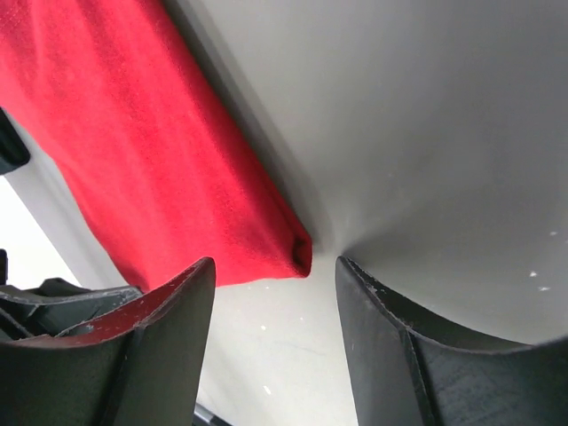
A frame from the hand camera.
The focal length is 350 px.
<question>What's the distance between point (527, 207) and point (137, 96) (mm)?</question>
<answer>Roughly 160 mm.</answer>
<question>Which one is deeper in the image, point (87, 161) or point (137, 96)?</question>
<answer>Probably point (87, 161).</answer>
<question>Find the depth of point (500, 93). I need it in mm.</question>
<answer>It's about 82 mm away.</answer>
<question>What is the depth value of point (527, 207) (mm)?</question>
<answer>Maybe 91 mm.</answer>
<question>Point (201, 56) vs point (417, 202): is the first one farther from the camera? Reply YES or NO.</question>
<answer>YES</answer>
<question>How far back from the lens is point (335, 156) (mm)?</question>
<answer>Around 124 mm.</answer>
